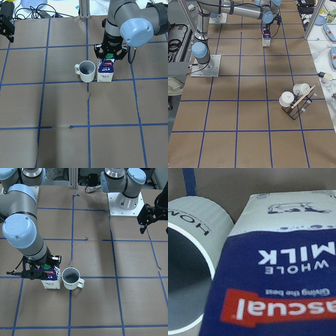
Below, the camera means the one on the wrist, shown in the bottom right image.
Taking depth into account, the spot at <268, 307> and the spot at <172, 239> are 20.7cm apart.
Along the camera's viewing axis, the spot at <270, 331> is 11.3cm out.
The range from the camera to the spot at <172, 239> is 31.3cm.
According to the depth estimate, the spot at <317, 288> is 13.1cm from the camera.
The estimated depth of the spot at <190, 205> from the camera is 26.0cm.
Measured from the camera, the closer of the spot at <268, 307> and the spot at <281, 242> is the spot at <268, 307>.
